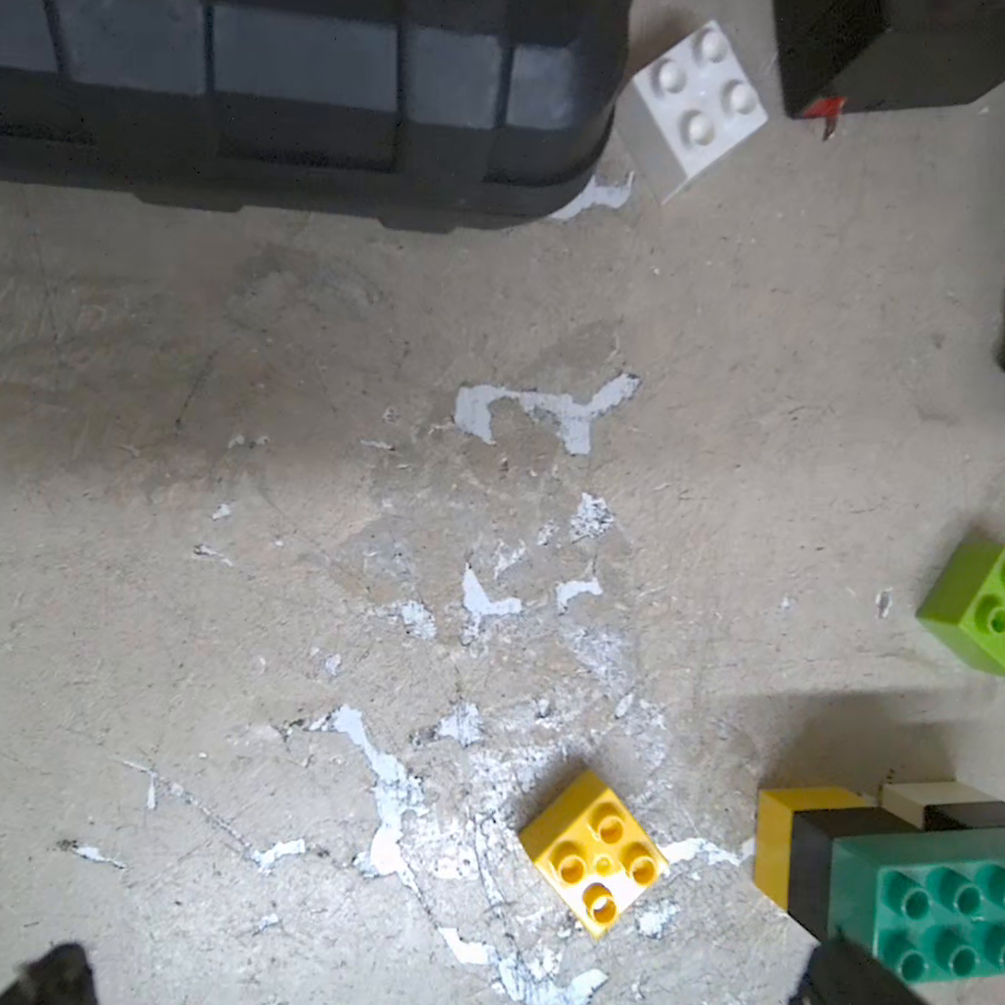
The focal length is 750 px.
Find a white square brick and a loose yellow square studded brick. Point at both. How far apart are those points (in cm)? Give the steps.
White square brick: at (698, 105), depth ≈ 22.0 cm
Loose yellow square studded brick: at (594, 853), depth ≈ 22.7 cm
Difference in the image plane ≈ 21.1 cm
Depth difference = 22.7 - 22.0 = 0.7 cm
Total distance = √(difference in the image plane² + depth difference²) = √(21.1² + 0.7²) = 21.1 cm
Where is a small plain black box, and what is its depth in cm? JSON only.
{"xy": [884, 15], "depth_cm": 20.1}
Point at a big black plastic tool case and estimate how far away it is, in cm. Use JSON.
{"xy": [6, 60], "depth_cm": 14.2}
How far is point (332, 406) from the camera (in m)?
0.225
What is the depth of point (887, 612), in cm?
26.4
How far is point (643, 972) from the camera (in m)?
0.254
